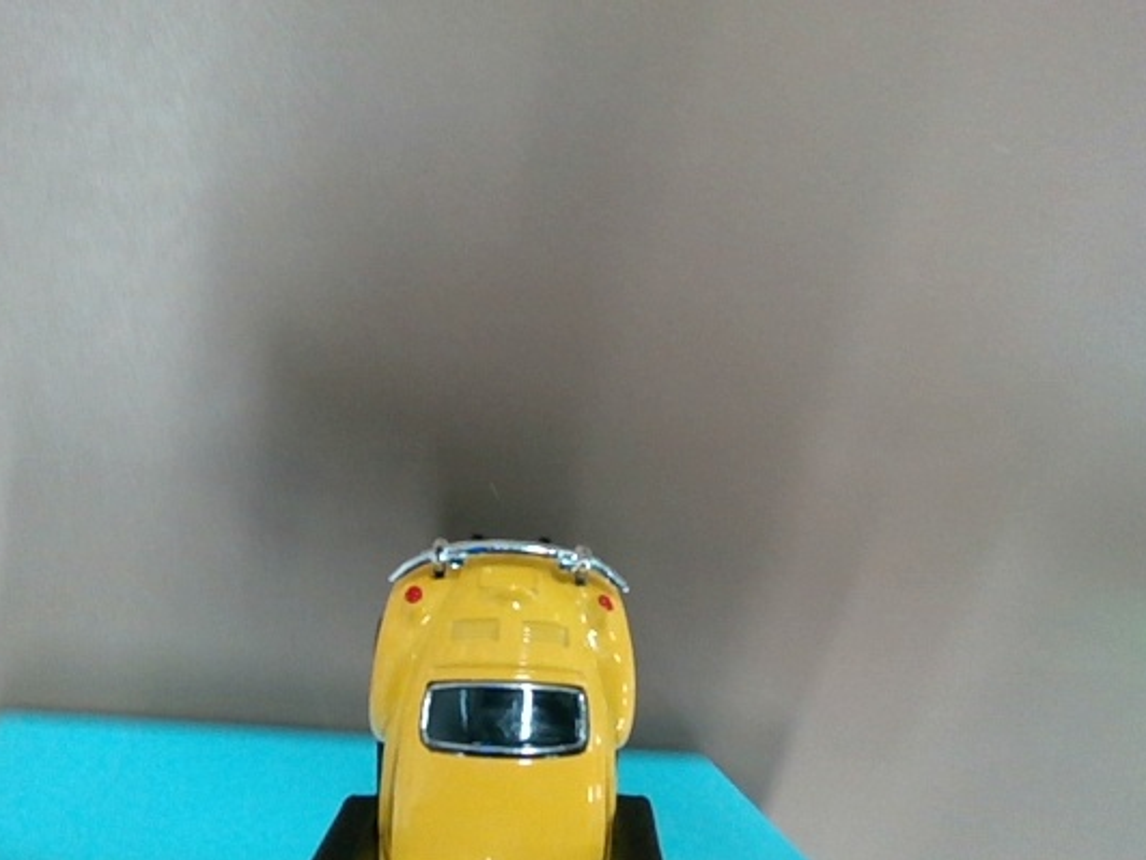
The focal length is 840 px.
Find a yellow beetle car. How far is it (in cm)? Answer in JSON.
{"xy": [505, 669], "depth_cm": 14.2}
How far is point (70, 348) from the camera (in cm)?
26.1
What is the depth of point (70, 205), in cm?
24.8
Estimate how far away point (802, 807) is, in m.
0.425
